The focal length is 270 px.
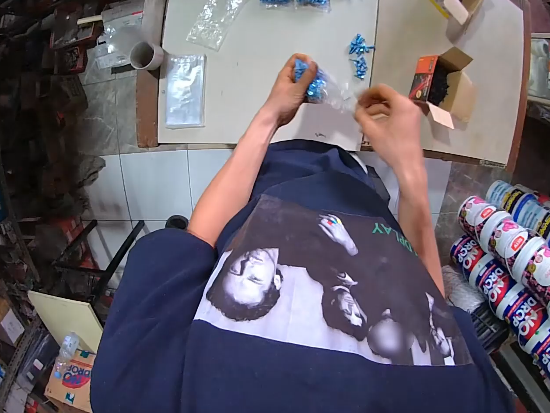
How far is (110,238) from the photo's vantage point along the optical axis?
1502 mm

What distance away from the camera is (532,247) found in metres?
0.999

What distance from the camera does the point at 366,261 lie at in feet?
0.875

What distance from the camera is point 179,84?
501 mm

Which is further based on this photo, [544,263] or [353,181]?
[544,263]

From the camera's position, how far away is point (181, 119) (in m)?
0.536

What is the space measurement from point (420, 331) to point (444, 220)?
6.365 feet

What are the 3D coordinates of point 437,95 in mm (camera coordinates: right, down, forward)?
(391, -274, 528)

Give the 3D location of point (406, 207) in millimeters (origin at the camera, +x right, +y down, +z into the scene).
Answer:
(165, 1, 310)

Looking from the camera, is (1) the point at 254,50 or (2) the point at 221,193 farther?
(1) the point at 254,50

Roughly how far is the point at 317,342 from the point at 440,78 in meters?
0.624

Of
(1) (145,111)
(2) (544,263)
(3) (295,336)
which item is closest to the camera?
(3) (295,336)

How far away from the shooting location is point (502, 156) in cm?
67.2

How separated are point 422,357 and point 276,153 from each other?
0.410m

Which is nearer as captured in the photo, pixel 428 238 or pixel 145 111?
pixel 428 238

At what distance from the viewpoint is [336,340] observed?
169mm

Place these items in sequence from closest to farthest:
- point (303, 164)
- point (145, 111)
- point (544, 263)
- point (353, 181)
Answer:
point (353, 181)
point (303, 164)
point (145, 111)
point (544, 263)

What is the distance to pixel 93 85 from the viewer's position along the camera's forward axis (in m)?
1.088

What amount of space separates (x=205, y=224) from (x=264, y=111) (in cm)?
20.0

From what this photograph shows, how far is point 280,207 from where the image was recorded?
1.026ft

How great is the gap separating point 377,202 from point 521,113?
2.713 feet

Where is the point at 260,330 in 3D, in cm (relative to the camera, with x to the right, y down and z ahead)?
(-1.1, 8.5, 17.2)

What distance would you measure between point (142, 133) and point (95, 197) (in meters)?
1.121
